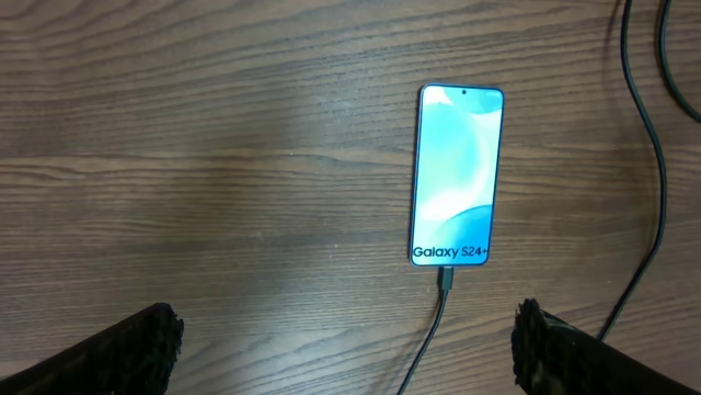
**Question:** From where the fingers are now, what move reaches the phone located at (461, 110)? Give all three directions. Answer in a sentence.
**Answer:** The TCP reaches the phone after a tool-frame translation of 0.093 m right, 0.006 m up and 0.232 m forward.

